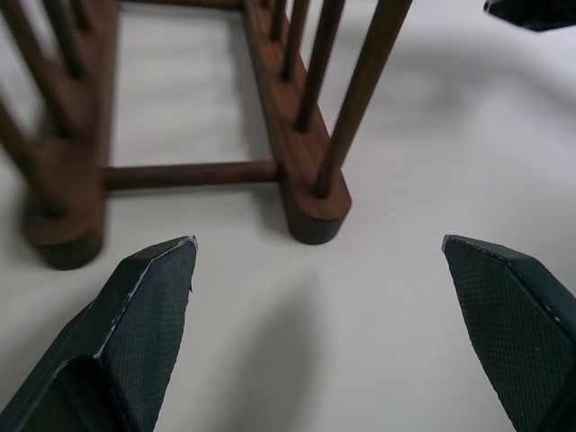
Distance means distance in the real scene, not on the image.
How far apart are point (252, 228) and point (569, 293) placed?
109 millimetres

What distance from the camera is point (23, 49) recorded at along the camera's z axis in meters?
0.12

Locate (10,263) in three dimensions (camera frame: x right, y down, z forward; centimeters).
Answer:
(-9.9, 1.6, 12.5)

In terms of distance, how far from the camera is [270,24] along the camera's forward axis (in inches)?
8.58

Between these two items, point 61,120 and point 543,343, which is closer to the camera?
point 543,343

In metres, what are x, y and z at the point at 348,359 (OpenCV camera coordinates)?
(0.021, 0.050, 0.124)

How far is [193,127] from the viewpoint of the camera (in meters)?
0.18

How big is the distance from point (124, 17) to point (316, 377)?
241mm

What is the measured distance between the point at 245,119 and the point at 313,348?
0.409ft

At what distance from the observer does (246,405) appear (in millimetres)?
112

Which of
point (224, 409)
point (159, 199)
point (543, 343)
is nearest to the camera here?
point (543, 343)

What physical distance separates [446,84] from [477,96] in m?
0.02

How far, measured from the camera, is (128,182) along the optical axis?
0.481 feet

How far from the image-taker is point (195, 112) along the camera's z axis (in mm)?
188

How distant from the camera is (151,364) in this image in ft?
0.23

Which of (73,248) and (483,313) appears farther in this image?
(73,248)

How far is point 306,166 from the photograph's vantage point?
0.15 m

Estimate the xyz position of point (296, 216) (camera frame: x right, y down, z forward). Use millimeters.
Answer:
(3, -1, 145)

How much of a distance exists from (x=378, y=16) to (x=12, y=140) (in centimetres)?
11.1

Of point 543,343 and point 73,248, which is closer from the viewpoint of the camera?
point 543,343

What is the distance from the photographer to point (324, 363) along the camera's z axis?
12.2cm

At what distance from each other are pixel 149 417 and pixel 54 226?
0.09m

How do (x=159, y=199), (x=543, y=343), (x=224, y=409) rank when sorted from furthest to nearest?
(x=159, y=199), (x=224, y=409), (x=543, y=343)
